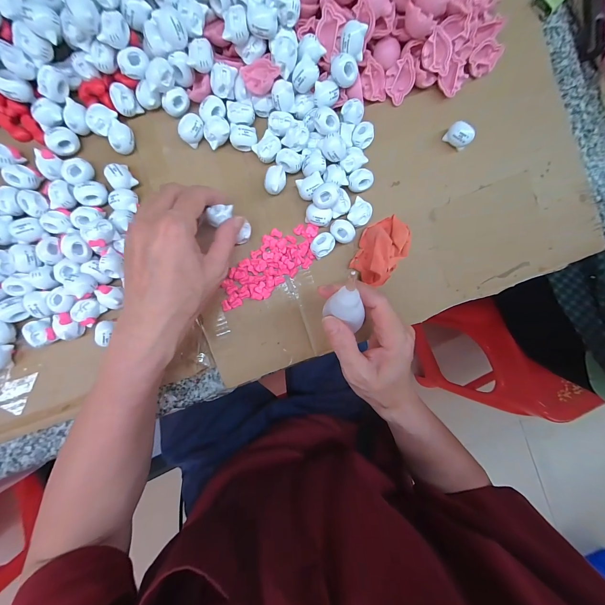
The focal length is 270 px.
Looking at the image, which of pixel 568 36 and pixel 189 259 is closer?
pixel 189 259

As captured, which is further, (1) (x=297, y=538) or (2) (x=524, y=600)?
(1) (x=297, y=538)

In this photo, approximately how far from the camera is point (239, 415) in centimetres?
42.1

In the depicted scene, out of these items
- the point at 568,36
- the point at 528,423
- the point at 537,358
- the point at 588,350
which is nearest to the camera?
the point at 568,36

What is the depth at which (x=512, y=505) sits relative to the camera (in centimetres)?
28.0

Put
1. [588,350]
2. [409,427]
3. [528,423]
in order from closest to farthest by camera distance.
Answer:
1. [409,427]
2. [588,350]
3. [528,423]

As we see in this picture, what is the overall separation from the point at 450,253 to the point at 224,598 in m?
0.355

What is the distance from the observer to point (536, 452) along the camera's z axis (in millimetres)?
1029

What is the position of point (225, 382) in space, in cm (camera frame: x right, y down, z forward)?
(-8.0, 8.4, 28.3)

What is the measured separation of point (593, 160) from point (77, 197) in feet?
1.792

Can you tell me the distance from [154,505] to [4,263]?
2.519ft

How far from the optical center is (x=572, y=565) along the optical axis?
0.679 feet

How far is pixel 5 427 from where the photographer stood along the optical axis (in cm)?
26.1

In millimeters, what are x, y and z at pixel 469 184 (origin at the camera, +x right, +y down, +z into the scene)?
(180, -128, 292)

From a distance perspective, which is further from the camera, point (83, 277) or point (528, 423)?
point (528, 423)

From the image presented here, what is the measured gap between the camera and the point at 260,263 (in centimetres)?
27.1

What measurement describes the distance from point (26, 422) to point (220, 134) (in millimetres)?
337

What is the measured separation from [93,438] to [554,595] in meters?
0.331

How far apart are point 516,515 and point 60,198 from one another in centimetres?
52.8

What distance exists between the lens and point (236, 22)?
224mm

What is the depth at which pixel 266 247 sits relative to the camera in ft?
0.897

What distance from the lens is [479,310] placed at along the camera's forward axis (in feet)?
2.035

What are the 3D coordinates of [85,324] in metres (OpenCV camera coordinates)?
(-0.204, 0.020, 0.254)
